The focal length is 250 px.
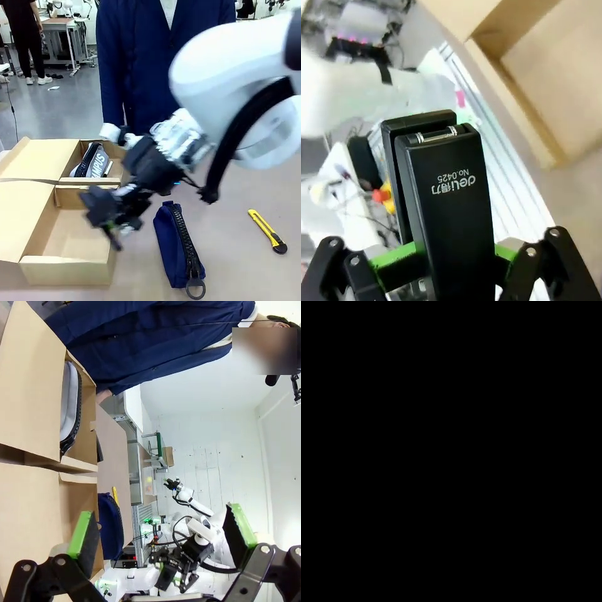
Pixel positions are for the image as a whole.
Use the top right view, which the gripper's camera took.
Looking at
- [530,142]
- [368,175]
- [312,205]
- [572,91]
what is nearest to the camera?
[530,142]

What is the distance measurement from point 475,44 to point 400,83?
9.25 inches

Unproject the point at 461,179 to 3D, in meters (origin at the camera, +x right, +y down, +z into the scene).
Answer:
(0.004, 0.011, 0.098)

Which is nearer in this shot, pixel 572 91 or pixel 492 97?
pixel 572 91

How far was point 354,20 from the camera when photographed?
1.731m

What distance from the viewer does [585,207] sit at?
281 mm

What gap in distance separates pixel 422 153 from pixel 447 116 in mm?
41

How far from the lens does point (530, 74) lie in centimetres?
32.5

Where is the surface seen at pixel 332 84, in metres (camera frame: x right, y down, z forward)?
(-0.177, -0.100, 0.341)

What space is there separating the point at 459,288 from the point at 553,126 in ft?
0.849

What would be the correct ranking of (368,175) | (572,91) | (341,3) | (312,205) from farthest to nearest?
1. (341,3)
2. (368,175)
3. (312,205)
4. (572,91)

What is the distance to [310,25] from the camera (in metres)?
1.714

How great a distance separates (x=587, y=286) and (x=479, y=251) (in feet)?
0.160

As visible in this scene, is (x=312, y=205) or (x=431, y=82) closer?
(x=431, y=82)

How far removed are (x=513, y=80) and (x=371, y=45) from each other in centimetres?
187.2

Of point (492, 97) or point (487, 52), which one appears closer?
point (487, 52)

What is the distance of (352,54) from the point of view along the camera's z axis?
1.654 m

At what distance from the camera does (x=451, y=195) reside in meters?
0.096

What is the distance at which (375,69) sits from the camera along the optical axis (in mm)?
440

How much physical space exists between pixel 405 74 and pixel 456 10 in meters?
0.242

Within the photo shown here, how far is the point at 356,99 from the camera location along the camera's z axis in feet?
1.308

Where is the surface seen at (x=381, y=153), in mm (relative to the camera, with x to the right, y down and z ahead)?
(-226, 11, 788)

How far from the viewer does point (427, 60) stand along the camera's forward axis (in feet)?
2.067
